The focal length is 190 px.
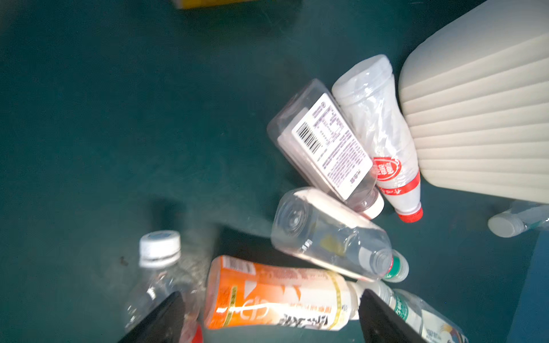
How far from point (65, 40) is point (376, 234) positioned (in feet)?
1.07

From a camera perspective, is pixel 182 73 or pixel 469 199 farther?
pixel 469 199

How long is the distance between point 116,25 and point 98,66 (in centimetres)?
3.7

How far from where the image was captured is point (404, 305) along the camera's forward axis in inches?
10.08

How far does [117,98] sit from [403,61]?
345 millimetres

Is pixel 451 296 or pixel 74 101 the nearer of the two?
pixel 74 101

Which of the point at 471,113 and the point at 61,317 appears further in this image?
the point at 471,113

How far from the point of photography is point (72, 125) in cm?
16.0

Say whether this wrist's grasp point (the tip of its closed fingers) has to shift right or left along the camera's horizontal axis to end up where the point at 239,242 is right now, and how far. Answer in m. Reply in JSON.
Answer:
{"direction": "left", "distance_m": 0.034}

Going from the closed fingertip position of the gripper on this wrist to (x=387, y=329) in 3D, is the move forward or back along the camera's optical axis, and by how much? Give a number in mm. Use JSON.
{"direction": "back", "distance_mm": 25}

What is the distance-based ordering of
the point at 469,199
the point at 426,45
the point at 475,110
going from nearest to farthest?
the point at 475,110, the point at 426,45, the point at 469,199

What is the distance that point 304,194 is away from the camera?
18.3cm

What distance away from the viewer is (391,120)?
20.2cm

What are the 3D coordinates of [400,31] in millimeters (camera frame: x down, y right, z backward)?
(-197, 176, -259)

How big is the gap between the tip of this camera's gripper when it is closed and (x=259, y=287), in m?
0.09

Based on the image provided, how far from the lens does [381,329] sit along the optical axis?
7.1 cm

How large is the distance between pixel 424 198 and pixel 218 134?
0.33 meters

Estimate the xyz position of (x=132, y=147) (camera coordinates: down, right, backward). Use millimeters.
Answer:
(-34, -126, -175)

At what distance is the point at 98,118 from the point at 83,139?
2.1cm

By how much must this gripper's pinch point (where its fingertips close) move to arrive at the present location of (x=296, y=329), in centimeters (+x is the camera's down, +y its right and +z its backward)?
(12.8, 3.7, -16.3)

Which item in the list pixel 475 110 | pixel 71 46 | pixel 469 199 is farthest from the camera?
pixel 469 199

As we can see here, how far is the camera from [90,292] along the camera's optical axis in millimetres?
177

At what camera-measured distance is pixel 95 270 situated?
0.578 feet

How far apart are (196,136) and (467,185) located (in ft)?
1.10

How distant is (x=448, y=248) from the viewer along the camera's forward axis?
0.35 m

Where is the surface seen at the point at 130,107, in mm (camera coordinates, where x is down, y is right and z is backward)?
(-66, -125, -171)

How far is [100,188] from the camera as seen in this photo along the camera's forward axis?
171 millimetres
